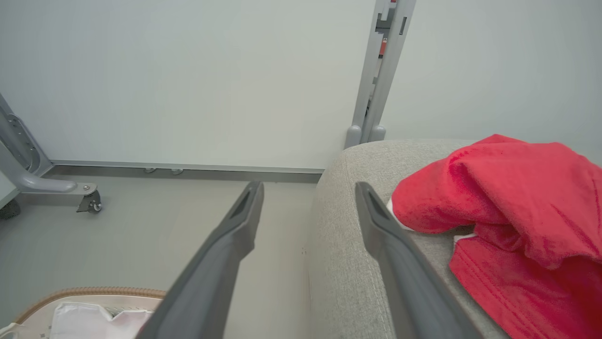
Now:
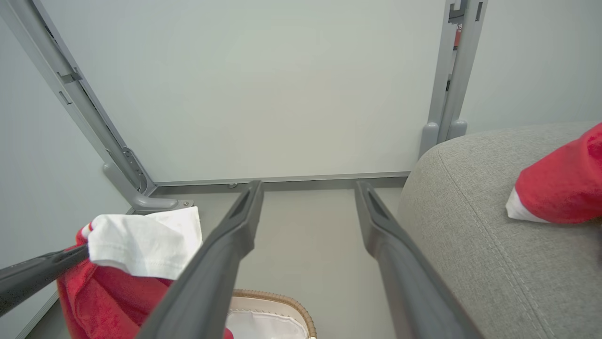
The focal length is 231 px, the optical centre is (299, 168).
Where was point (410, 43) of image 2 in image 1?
[339, 45]
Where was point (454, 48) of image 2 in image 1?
[379, 56]
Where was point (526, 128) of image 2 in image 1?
[422, 141]
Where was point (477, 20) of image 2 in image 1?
[401, 33]
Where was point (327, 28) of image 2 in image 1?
[259, 13]
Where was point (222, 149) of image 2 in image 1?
[136, 128]
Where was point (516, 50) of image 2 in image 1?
[430, 68]
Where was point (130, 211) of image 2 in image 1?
[13, 192]
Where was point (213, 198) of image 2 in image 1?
[126, 183]
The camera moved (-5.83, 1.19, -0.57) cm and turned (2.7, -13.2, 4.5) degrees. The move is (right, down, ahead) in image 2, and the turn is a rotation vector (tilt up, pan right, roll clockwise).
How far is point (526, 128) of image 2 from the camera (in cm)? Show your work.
Same point in image 1: (422, 141)
Lens distortion: too large to triangulate
Estimated depth: about 32.9 cm
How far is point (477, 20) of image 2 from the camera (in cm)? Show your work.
Same point in image 1: (401, 33)
Lens distortion: too large to triangulate
Estimated depth: about 46.9 cm
